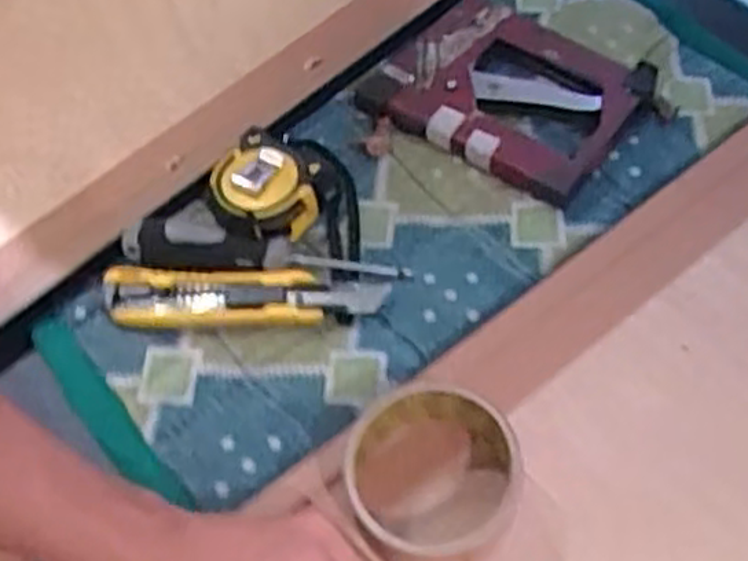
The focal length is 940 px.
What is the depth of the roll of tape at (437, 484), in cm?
46.7
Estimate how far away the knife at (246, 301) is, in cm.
55.5
